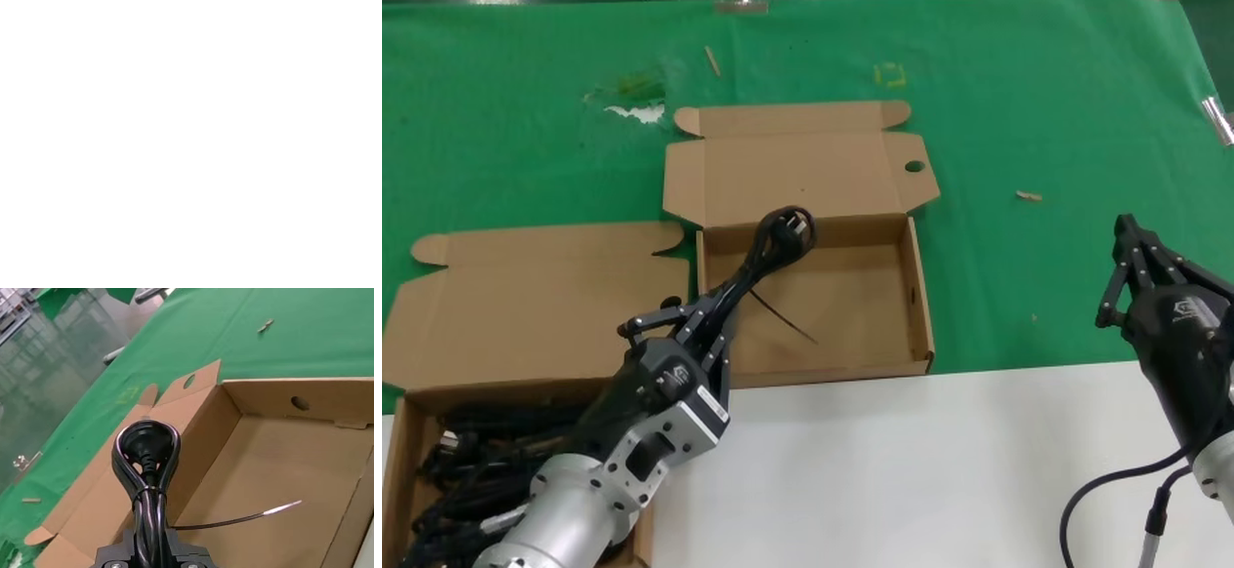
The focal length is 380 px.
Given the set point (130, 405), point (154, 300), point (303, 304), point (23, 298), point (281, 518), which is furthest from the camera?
point (23, 298)

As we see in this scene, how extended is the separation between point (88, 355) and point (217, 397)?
3.10 meters

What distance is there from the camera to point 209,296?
30.10 inches

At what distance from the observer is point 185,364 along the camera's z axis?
63.5cm

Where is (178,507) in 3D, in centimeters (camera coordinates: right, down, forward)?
(-0.9, 8.4, 41.3)

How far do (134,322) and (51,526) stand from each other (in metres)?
2.92

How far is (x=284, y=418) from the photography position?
0.42 metres

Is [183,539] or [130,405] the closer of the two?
[183,539]

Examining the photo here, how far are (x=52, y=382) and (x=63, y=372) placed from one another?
141mm

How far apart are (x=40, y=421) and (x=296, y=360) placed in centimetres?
278.1

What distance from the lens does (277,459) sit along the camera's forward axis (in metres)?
0.40

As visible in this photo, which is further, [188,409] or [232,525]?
[188,409]

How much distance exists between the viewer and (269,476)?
386 mm

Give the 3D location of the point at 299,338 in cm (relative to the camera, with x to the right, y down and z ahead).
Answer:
(14.4, -11.6, 51.3)

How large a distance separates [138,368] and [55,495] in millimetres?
282

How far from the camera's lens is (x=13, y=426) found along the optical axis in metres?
3.21

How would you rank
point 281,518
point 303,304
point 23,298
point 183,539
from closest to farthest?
point 281,518 → point 183,539 → point 303,304 → point 23,298

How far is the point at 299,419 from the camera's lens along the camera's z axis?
412 mm

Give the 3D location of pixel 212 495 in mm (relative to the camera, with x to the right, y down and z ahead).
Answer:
(25, 69, 410)

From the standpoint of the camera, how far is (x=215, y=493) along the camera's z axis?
0.41 m

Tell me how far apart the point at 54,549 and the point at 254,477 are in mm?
257

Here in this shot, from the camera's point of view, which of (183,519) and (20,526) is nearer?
(183,519)

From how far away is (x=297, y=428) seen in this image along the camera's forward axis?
0.41m
